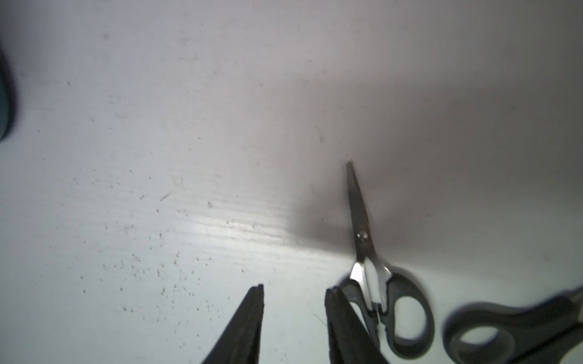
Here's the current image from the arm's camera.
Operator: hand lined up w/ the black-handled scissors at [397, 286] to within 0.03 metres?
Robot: no
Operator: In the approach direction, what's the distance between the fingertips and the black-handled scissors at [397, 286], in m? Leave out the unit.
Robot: 0.018
